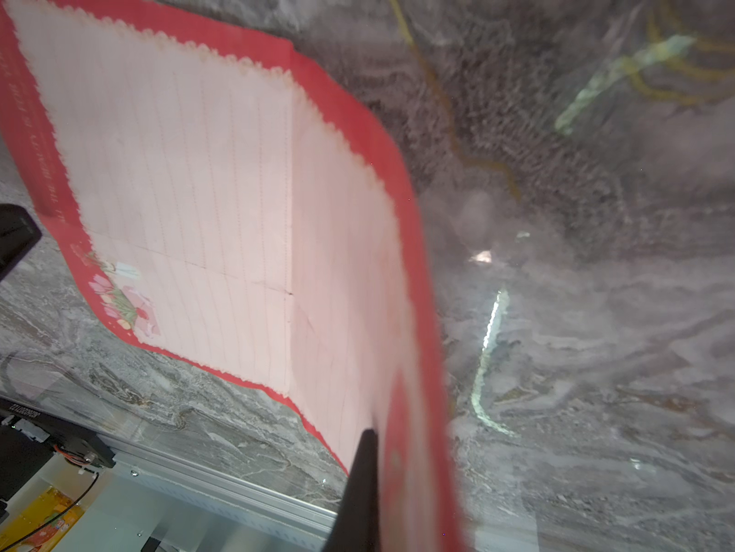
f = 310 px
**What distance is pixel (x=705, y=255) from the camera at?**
The camera is 3.1 in from pixel (x=705, y=255).

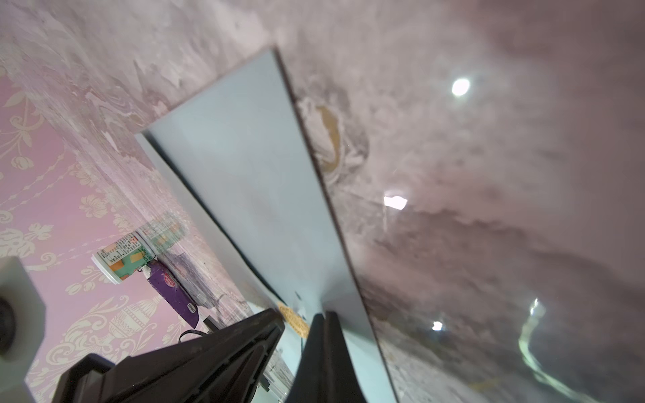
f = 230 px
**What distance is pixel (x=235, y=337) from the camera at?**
The camera is 4.8 in from pixel (x=235, y=337).

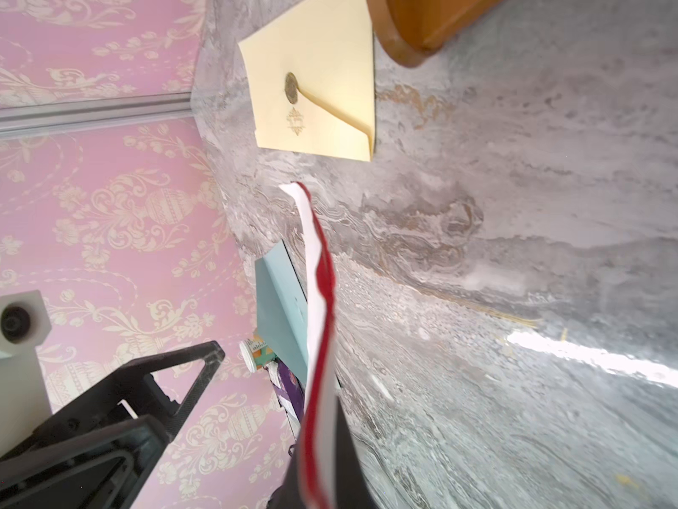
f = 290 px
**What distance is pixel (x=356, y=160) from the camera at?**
The camera is 9.2 in from pixel (x=356, y=160).

